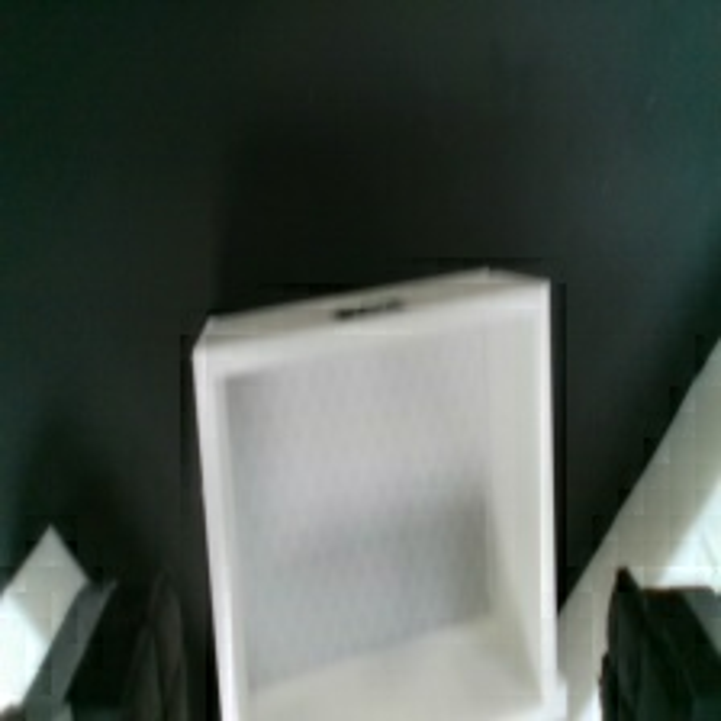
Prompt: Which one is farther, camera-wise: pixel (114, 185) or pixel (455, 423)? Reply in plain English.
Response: Pixel (455, 423), by depth.

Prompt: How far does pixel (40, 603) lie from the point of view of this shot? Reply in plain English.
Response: Pixel (40, 603) sits about 6.0 inches away.

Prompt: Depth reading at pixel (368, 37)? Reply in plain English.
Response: 7.1 inches, roughly.

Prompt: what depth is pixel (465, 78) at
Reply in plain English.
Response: Approximately 7.4 inches.

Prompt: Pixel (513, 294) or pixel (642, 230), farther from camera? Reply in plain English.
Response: The farther one is pixel (642, 230).

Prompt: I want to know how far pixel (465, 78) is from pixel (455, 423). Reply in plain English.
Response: It's about 2.9 inches.

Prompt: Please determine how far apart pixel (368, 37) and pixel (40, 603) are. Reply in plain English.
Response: Roughly 5.8 inches.

